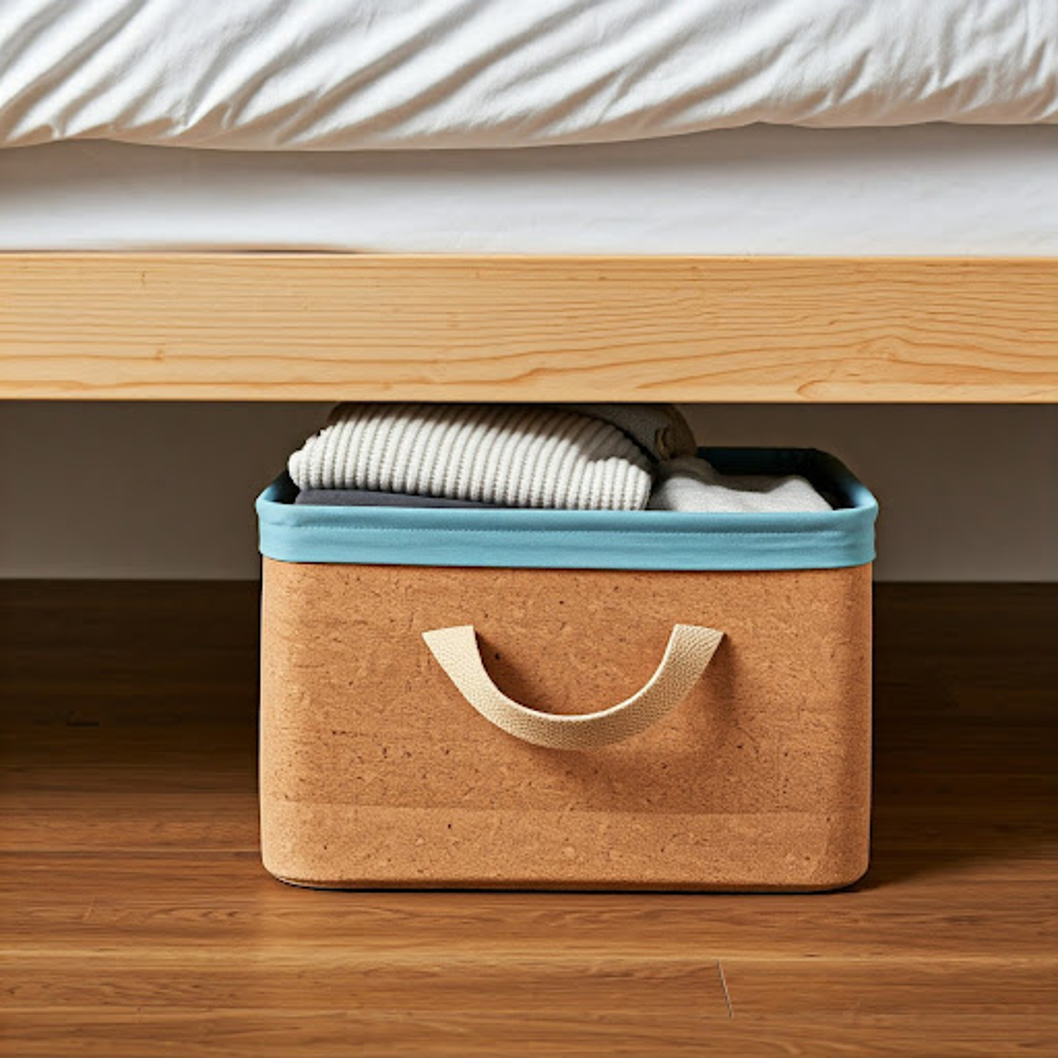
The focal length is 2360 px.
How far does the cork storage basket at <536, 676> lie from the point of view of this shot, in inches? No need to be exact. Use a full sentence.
The cork storage basket at <536, 676> has a depth from the camera of 56 inches.
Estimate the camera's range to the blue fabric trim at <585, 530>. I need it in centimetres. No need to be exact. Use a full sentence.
The camera is separated from the blue fabric trim at <585, 530> by 139 centimetres.
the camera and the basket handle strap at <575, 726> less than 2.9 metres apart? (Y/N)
Y
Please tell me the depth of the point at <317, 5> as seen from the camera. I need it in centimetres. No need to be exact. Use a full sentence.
The range from the camera to the point at <317, 5> is 138 centimetres.
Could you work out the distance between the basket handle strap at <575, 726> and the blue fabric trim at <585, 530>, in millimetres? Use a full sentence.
Between the basket handle strap at <575, 726> and the blue fabric trim at <585, 530>, the distance is 117 millimetres.
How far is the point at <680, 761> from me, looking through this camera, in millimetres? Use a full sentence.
The depth of the point at <680, 761> is 1414 millimetres.
